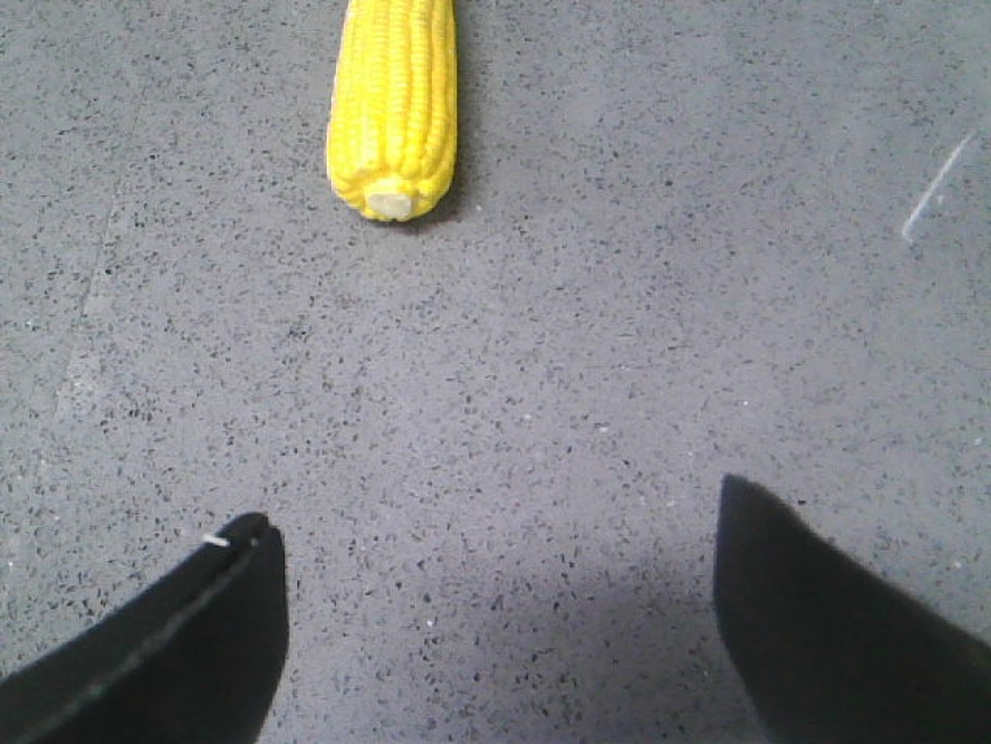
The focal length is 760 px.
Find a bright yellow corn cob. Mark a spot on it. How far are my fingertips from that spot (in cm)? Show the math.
Where the fingertips would meet: at (510, 563), depth ≈ 11.7 cm
Bright yellow corn cob: at (394, 109), depth ≈ 29.4 cm
Ahead = object depth - fingertip depth = 29.4 - 11.7 = 17.7 cm
Right of the fingertips ≈ -4.0 cm
Down from the fingertips ≈ -12.6 cm
Distance = √(ahead² + right² + down²) = √(17.7² + (-4.0)² + (-12.6)²) = 22.1 cm
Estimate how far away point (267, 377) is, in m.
0.287
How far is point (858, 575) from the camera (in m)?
0.088
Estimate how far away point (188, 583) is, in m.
0.091
